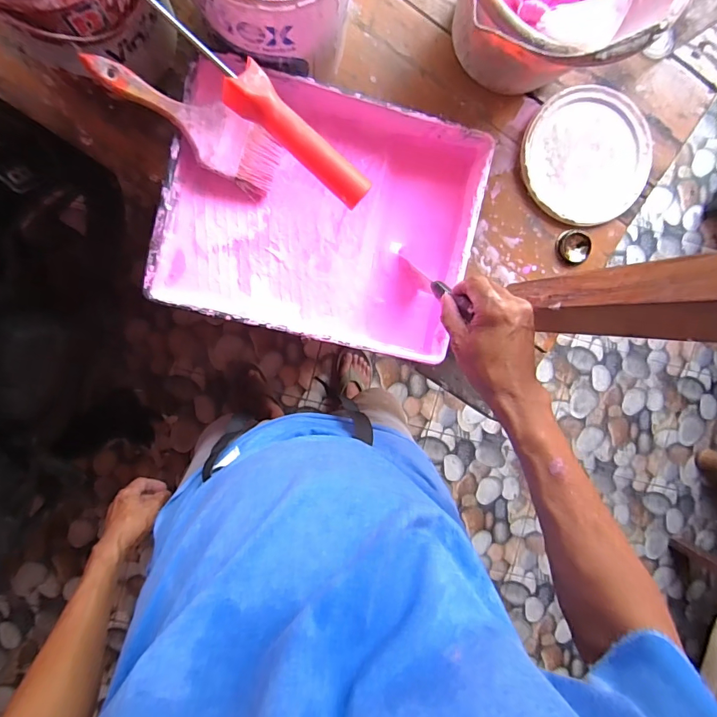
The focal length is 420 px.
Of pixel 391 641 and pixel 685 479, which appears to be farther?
pixel 685 479

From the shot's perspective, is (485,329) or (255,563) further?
(485,329)

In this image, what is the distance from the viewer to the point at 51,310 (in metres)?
0.804

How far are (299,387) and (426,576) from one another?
107.4cm

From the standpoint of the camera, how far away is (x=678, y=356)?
1.511 m

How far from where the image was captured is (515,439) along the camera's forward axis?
36.1cm

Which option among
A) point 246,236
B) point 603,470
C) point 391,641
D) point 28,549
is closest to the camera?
point 391,641

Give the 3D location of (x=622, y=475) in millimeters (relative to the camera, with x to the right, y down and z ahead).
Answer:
(895, 394, 1514)

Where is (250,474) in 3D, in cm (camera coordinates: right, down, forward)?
(-8.9, 9.4, 34.4)

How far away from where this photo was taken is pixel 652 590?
34.2 centimetres

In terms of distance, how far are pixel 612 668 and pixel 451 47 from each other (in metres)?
0.687

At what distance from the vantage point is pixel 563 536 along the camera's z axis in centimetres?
35.4

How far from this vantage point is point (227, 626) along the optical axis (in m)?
0.247

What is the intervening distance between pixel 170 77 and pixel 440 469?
1274mm

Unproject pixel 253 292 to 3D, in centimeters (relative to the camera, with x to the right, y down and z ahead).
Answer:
(-13.0, -8.3, 51.1)

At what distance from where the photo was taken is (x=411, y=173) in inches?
21.31

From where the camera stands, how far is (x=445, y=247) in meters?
0.559

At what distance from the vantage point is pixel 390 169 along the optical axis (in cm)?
53.6

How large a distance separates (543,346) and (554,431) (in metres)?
0.290

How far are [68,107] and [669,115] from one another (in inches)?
32.37

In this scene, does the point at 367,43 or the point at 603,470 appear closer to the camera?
the point at 367,43

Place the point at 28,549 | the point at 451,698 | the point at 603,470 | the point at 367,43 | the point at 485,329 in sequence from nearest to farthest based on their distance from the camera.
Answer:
1. the point at 451,698
2. the point at 485,329
3. the point at 367,43
4. the point at 28,549
5. the point at 603,470

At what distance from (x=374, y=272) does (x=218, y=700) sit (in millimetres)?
450
